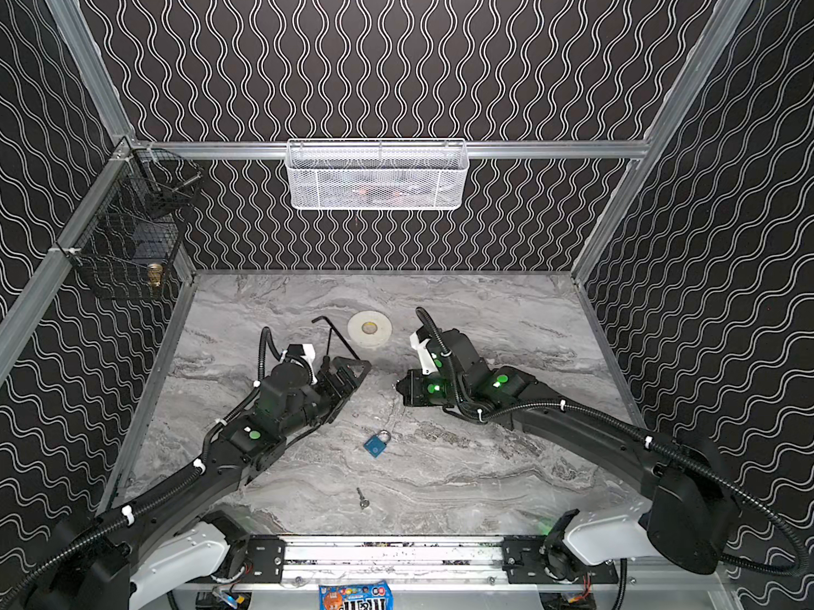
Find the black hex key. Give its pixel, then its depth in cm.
(323, 317), 111.6 cm
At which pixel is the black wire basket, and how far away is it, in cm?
(128, 247), 95.2 cm
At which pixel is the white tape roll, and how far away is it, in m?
(370, 330), 1.091 m
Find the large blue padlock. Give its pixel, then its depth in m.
(377, 443), 0.883 m
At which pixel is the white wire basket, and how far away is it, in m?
(397, 176), 0.617 m
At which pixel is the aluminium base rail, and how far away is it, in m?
(309, 561), 0.769 m
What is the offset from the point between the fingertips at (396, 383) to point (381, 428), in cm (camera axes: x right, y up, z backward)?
-2.6, -11.8, -9.7
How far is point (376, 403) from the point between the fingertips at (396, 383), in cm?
16.0
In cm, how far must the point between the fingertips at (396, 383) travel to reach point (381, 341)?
24.5
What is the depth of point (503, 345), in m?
1.062
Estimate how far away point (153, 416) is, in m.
0.947
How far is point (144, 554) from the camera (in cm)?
44.7
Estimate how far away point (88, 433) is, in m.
0.816
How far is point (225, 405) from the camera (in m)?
0.957
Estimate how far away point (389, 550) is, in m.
0.773
